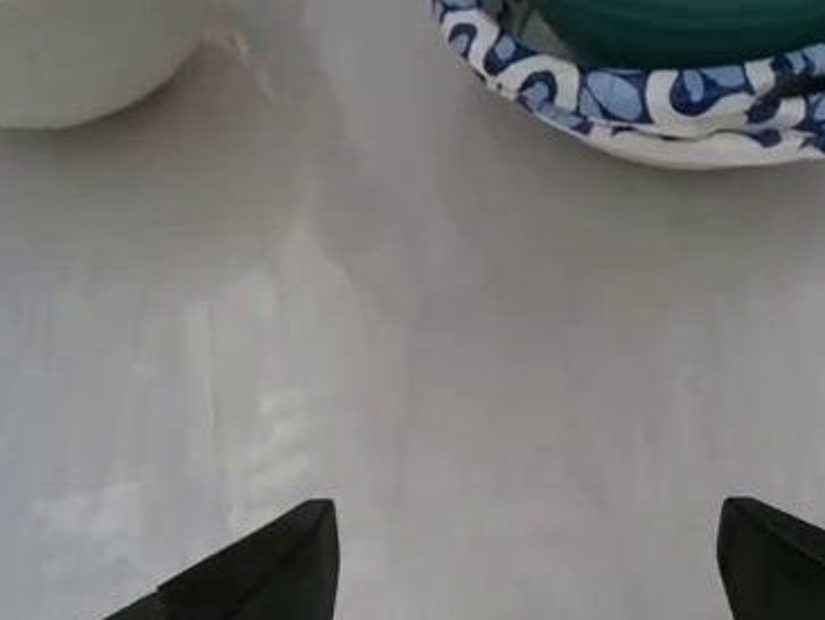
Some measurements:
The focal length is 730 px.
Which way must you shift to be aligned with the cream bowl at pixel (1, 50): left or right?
Left, judging by the image.

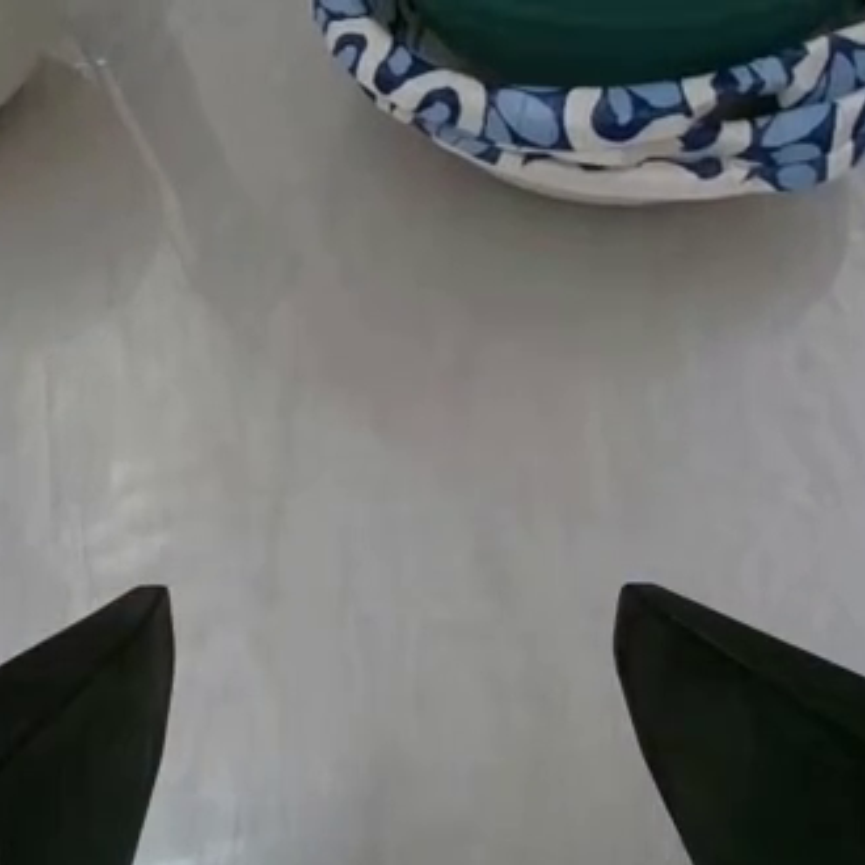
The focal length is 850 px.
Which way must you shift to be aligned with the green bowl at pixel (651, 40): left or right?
Right, judging by the image.

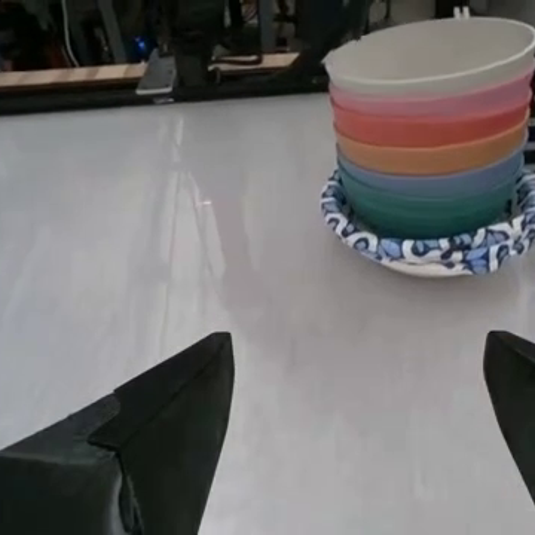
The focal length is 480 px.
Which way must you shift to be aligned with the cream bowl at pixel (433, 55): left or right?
Right, judging by the image.

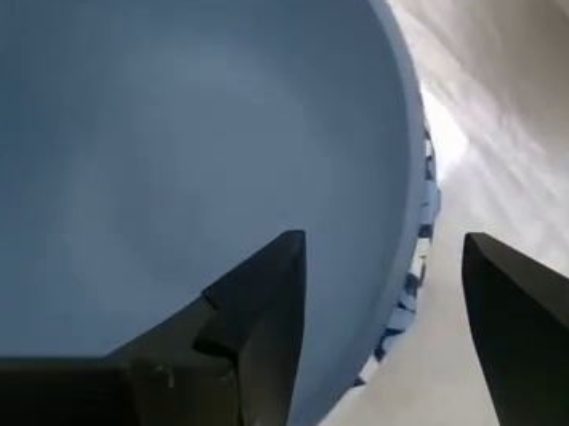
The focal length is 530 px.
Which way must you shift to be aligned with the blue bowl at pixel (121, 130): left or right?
Left, judging by the image.

